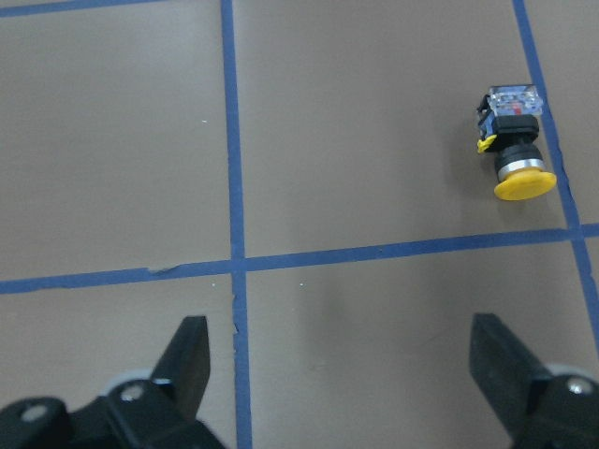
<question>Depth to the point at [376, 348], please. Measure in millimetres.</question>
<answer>About 293 mm.</answer>
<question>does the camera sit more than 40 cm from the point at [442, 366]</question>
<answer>Nope.</answer>
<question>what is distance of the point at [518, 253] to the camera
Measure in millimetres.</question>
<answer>About 308 mm.</answer>
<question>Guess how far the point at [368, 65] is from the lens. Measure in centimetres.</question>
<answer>About 35.0 cm.</answer>
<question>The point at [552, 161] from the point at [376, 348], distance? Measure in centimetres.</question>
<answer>About 19.2 cm.</answer>
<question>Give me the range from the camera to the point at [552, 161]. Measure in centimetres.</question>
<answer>About 32.7 cm.</answer>
